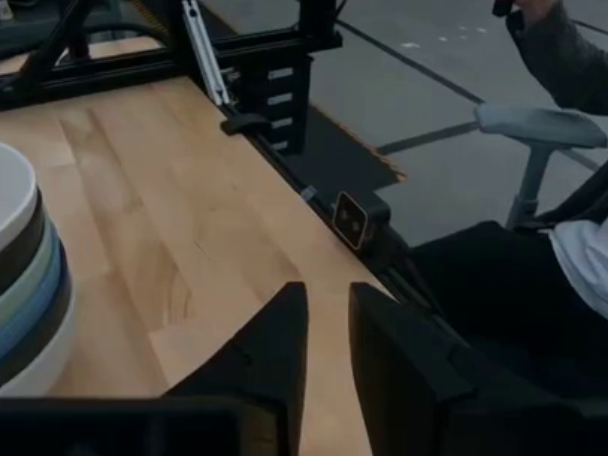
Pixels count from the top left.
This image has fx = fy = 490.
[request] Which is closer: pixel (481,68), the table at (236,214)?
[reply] The table at (236,214)
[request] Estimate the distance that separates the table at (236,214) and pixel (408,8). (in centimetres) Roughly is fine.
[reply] 405 centimetres
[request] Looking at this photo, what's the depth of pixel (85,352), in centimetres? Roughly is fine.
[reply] 36 centimetres
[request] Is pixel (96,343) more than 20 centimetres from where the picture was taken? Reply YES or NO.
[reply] YES
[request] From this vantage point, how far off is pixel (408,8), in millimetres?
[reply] 4011 millimetres
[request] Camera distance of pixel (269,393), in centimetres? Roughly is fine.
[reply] 6 centimetres
